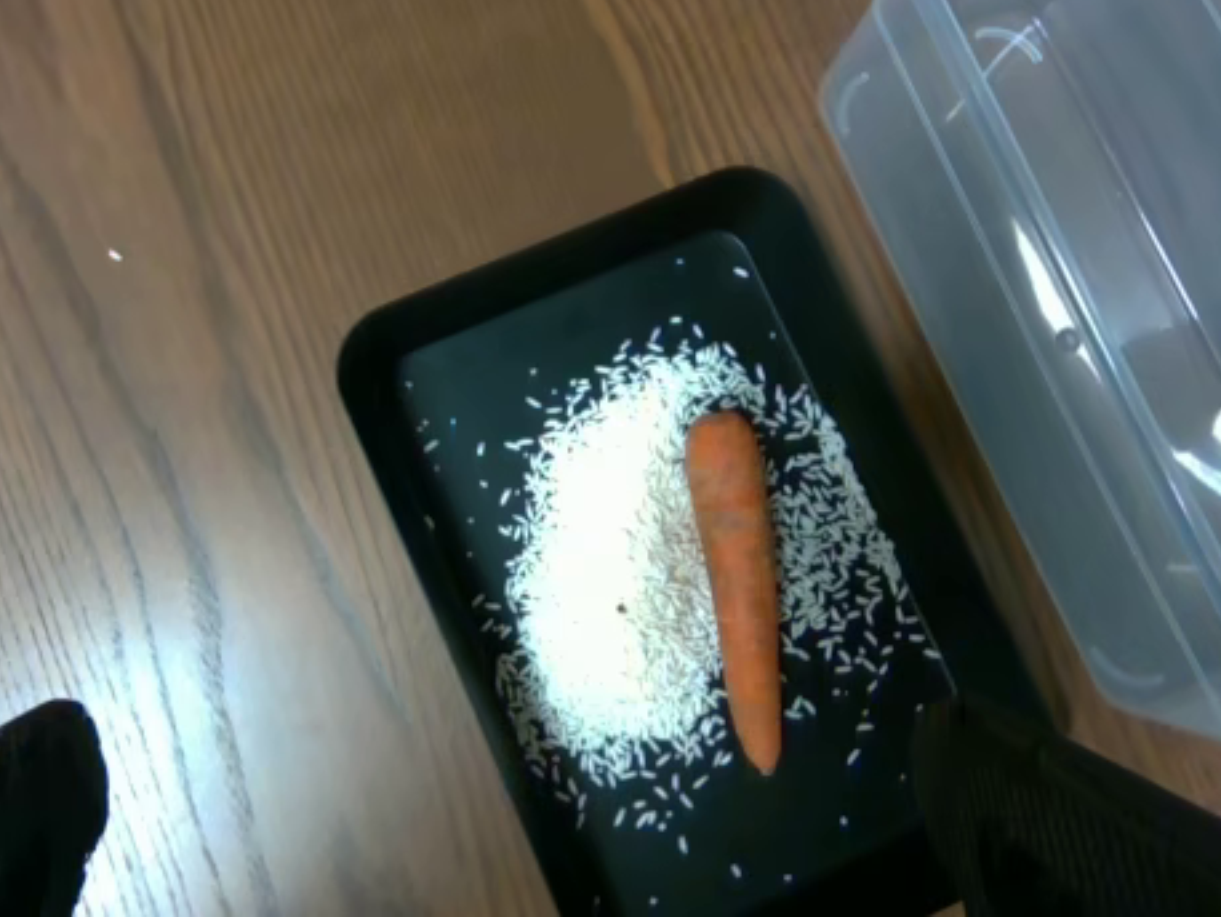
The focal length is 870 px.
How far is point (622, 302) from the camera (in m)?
0.357
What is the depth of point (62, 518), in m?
0.339
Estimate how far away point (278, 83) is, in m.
0.366
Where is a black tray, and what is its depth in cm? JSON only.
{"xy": [465, 347], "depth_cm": 35.2}
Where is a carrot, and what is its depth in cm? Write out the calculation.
Position in the image: (726, 465)
Edge pixels: (718, 415), (768, 774)
Size in pixels = sqrt((768 - 718)**2 + (774 - 415)**2) = 362 px
Actual size ~ 13.9 cm
Depth = focal length * actual size / size in pixels = 870 * 13.9 / 362 = 33.4 cm
